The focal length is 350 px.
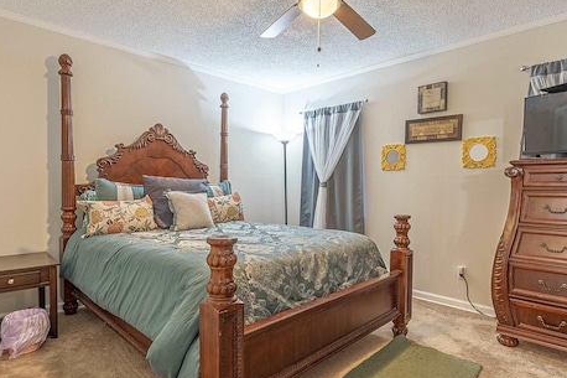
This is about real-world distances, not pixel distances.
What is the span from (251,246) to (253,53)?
7.56ft

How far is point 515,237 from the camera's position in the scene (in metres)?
2.50

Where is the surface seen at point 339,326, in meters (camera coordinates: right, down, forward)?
(0.35, 0.86, 2.13)

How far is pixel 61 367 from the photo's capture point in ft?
7.21

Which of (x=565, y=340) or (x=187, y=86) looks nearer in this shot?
(x=565, y=340)

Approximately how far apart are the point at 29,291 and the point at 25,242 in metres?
0.43

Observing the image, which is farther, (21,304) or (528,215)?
(21,304)

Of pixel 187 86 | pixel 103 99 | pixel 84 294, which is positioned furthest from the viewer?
pixel 187 86

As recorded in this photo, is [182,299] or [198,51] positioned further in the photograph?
[198,51]

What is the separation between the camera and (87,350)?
7.98ft

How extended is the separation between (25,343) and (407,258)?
9.05 feet

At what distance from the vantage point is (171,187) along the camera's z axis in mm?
3420

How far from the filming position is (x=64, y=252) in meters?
2.98

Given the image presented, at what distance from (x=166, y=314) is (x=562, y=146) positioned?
2857 mm

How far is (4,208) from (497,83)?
4365mm

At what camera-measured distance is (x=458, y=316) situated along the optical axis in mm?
3083

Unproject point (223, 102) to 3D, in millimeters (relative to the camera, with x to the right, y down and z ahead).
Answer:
(-715, -1034, 4223)

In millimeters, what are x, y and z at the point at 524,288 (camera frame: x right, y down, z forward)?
(1720, 709, 2424)

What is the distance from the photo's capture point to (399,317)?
103 inches

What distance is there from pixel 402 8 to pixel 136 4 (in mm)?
2058

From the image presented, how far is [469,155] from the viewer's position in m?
3.28

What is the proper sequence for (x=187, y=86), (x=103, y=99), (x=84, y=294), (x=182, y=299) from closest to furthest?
(x=182, y=299) < (x=84, y=294) < (x=103, y=99) < (x=187, y=86)

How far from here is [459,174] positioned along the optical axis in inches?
132
